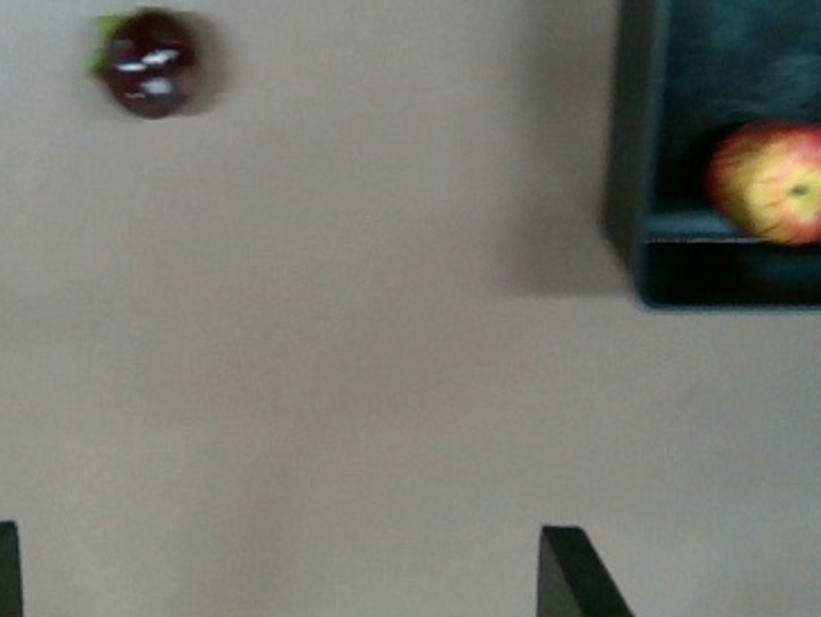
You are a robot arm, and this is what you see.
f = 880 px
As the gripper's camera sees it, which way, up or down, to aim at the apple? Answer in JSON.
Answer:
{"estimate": "up"}
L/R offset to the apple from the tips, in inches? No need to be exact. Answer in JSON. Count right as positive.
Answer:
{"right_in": 10}
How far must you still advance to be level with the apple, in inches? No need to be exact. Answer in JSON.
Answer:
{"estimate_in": 12}
